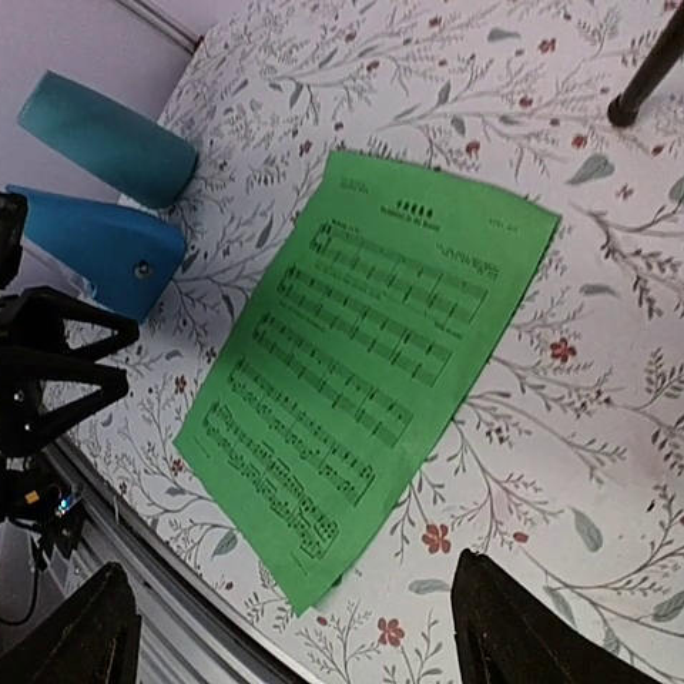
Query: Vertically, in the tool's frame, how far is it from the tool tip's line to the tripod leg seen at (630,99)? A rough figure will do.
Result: up 12 centimeters
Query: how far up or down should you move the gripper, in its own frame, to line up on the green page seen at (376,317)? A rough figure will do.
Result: down 4 centimeters
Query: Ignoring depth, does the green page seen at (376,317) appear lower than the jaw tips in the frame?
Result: no
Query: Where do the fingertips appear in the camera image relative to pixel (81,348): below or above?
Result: below
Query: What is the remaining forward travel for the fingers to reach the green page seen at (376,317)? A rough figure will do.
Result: around 23 centimeters
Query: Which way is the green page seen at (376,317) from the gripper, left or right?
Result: right
